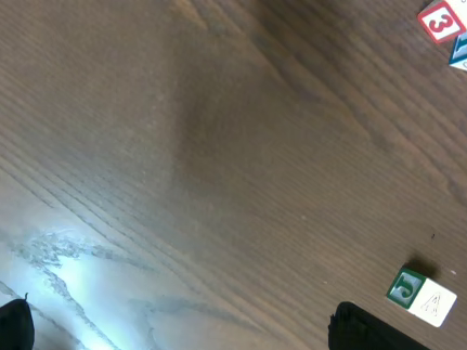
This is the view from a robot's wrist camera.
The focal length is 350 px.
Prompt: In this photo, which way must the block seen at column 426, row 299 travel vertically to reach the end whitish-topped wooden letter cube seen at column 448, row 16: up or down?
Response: up

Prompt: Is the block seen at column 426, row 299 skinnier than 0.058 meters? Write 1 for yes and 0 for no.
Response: 1

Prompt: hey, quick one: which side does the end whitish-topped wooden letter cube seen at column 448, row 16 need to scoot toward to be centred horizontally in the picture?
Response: left

